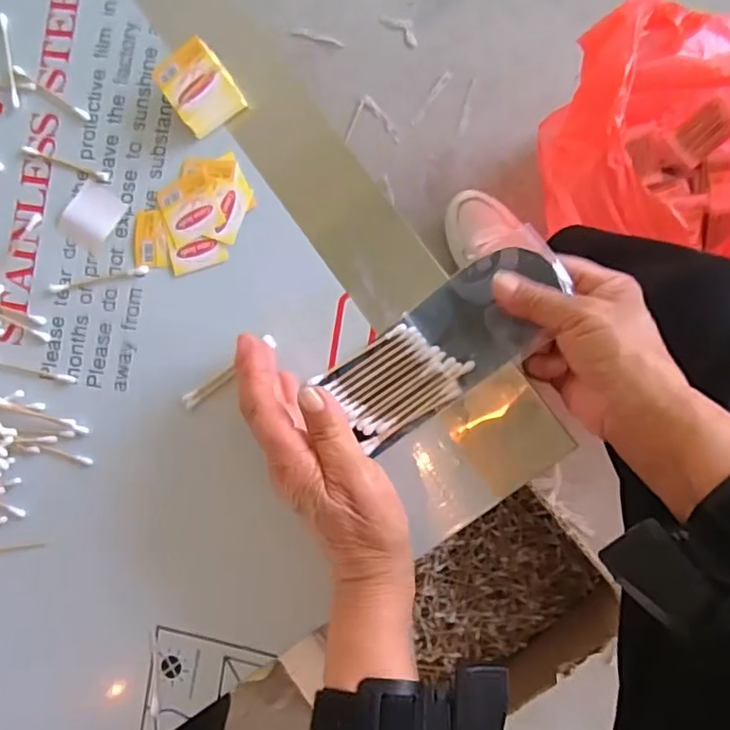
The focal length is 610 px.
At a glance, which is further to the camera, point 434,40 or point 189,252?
point 434,40

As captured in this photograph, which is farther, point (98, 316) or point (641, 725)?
point (98, 316)

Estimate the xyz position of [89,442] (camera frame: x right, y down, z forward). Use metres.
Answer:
(-0.189, 0.053, 0.423)

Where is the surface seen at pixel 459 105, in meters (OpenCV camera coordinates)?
(0.131, -0.361, 0.857)

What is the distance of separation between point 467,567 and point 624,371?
1.747 feet

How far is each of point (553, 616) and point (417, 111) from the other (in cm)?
69.0

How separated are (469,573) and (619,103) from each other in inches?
21.76

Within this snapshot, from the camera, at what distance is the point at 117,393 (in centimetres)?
42.1

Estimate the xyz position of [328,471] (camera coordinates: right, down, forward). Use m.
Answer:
(-0.019, 0.055, 0.316)

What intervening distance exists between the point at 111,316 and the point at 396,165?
0.546 metres

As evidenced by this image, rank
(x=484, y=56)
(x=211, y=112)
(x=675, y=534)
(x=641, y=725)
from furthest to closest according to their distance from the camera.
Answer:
(x=484, y=56)
(x=211, y=112)
(x=641, y=725)
(x=675, y=534)

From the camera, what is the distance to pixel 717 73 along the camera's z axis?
59.0 centimetres

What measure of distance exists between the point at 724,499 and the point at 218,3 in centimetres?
48.5

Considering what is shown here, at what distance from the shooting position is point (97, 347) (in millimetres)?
427

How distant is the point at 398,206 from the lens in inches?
33.63

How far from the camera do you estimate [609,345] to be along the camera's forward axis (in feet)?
1.030

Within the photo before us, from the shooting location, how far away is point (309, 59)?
88.0cm

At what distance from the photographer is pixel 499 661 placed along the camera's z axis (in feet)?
2.446

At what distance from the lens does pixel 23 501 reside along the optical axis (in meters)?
0.426

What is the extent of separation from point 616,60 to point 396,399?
401 millimetres

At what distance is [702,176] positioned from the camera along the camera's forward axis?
2.470 feet

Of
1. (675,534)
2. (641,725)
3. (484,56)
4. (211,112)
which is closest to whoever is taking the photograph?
(675,534)

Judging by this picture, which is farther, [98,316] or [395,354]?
[98,316]
